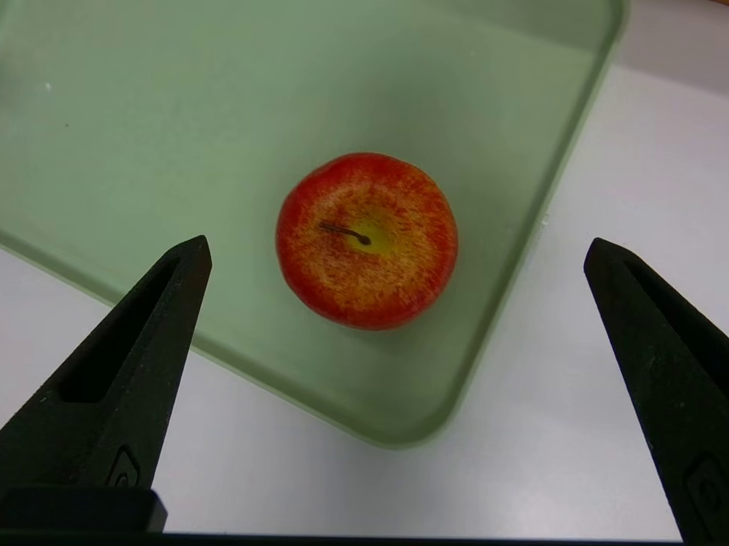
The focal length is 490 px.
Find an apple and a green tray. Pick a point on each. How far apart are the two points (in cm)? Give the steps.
Apple: pixel (367, 228), depth ≈ 19.9 cm
Green tray: pixel (138, 118), depth ≈ 30.3 cm
Gap in the image plane ≈ 15.9 cm
Depth gap = 30.3 - 19.9 = 10.4 cm
Straight-line distance = sqrt(gap in the image plane^2 + depth gap^2) = sqrt(15.9^2 + 10.4^2) = 19.0 cm
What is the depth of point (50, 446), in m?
0.07
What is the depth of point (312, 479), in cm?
25.8
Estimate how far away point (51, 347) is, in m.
0.30
